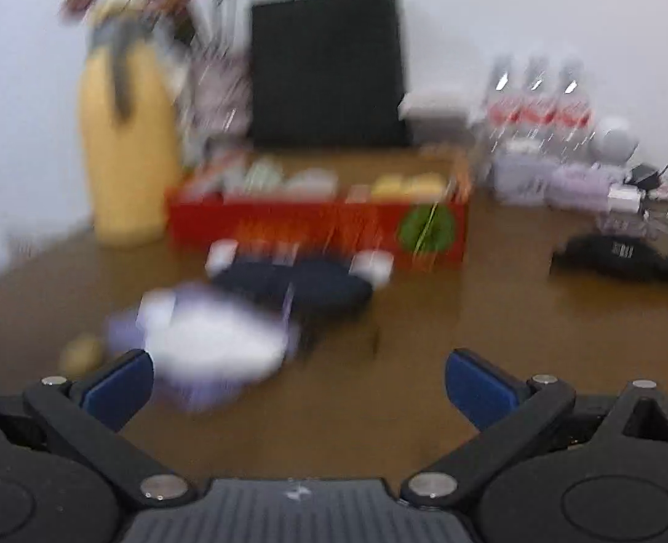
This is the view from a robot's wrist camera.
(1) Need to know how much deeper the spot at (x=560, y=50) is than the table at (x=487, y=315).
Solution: Estimated 27.9 cm.
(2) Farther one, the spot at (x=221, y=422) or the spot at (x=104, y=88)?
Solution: It would be the spot at (x=104, y=88).
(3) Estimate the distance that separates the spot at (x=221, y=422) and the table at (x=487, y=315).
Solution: approx 22.2 cm
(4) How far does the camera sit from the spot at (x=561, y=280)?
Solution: It's 40.5 cm away.
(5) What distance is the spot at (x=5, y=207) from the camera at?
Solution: Around 115.4 cm.
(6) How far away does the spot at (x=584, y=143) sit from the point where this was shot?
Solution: 65.3 cm or so.
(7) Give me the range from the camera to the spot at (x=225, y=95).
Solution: Roughly 71.4 cm from the viewpoint.
